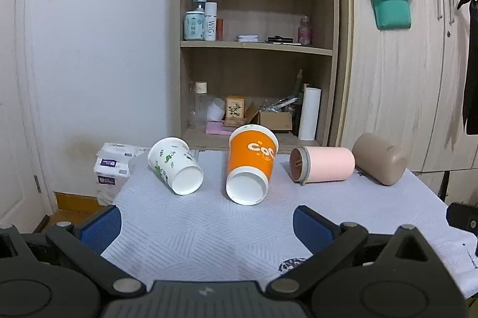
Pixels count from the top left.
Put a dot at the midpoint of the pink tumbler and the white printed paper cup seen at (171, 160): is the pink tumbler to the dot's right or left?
Right

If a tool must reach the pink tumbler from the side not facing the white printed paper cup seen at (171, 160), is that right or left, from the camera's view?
Right

